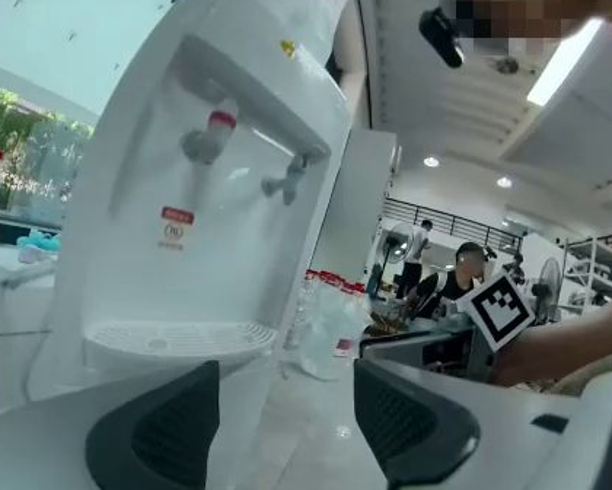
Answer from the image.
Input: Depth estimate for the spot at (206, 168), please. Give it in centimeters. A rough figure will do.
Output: Maybe 22 cm.
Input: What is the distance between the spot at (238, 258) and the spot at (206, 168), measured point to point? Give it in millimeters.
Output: It's about 117 mm.
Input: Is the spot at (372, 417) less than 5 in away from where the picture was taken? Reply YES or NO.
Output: YES
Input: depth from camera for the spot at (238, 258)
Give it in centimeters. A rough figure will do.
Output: Close to 27 cm.
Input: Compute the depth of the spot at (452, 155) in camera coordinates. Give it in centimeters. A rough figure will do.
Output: About 281 cm.
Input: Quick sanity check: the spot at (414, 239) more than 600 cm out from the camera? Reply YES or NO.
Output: NO
